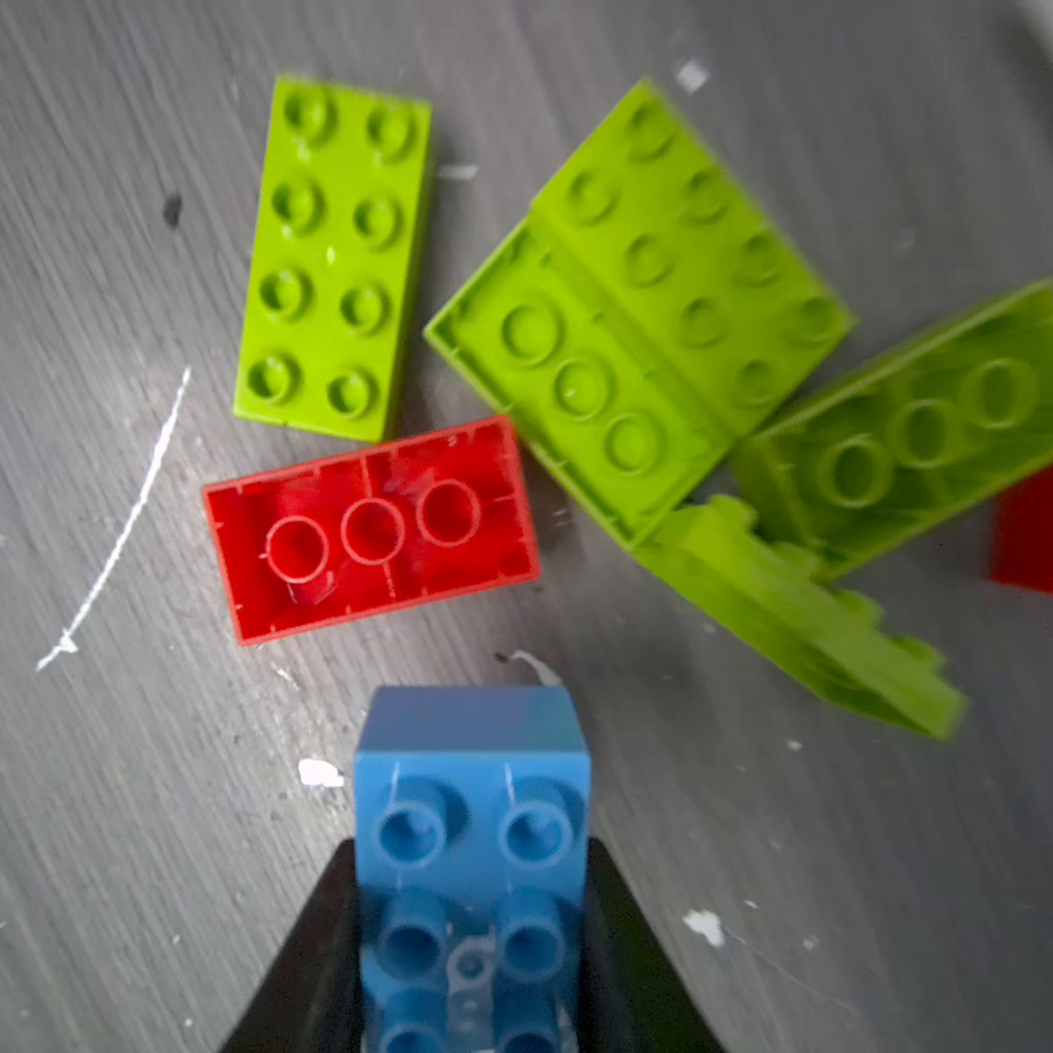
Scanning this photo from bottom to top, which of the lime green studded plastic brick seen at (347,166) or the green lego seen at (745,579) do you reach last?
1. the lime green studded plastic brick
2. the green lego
1. the lime green studded plastic brick
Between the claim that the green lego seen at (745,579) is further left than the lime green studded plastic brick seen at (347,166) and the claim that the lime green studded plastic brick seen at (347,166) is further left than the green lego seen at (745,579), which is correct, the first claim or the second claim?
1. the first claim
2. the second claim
2. the second claim
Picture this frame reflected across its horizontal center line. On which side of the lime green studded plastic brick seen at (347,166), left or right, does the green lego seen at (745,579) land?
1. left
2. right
2. right
